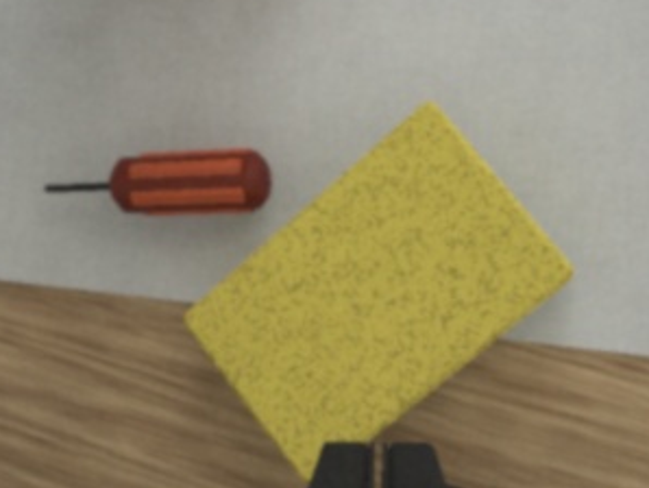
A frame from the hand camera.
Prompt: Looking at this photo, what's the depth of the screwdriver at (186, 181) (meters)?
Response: approximately 0.298 meters

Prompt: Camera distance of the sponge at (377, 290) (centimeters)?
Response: approximately 27.1 centimeters

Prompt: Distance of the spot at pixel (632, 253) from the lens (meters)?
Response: approximately 0.276 meters

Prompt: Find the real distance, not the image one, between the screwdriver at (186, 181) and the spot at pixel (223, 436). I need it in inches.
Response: approximately 3.8 inches

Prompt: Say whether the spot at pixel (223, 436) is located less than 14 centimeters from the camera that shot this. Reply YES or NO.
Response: NO

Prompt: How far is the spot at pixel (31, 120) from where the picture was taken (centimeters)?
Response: approximately 34.0 centimeters

